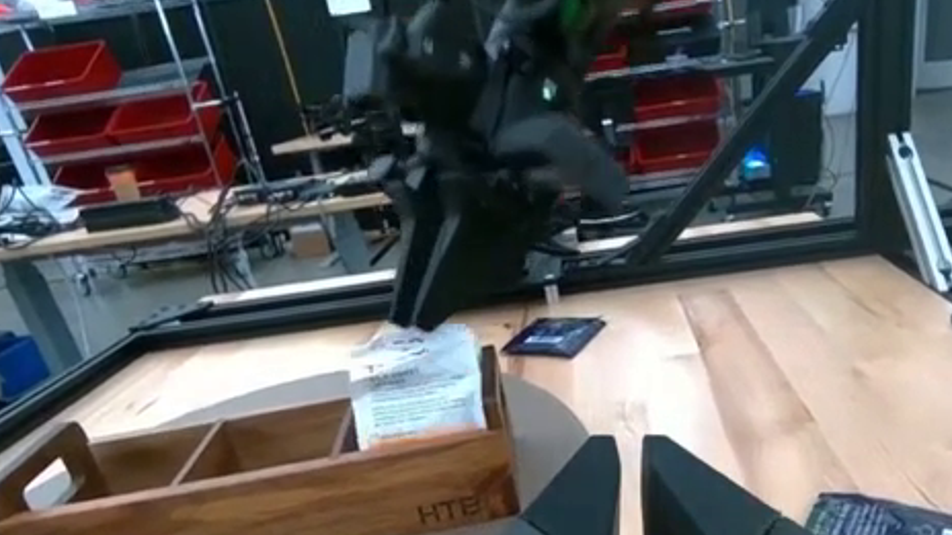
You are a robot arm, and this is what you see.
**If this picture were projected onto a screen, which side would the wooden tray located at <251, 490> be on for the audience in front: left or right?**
left

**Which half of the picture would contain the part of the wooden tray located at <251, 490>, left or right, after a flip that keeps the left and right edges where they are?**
left

